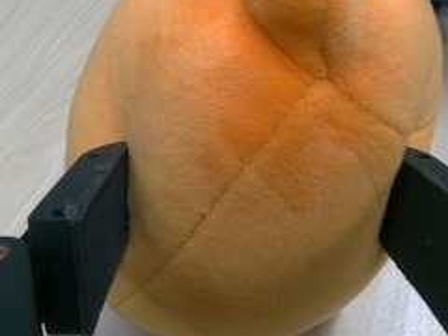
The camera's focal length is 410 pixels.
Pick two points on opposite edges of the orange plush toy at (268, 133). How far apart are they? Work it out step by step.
Actual size ~ 8.0 cm
Edges: (86, 62), (392, 182)
Apparent size = sqrt((392 - 86)**2 + (182 - 62)**2) = 329 px
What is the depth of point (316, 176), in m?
0.08
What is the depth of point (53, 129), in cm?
23.2
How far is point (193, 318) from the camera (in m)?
0.09
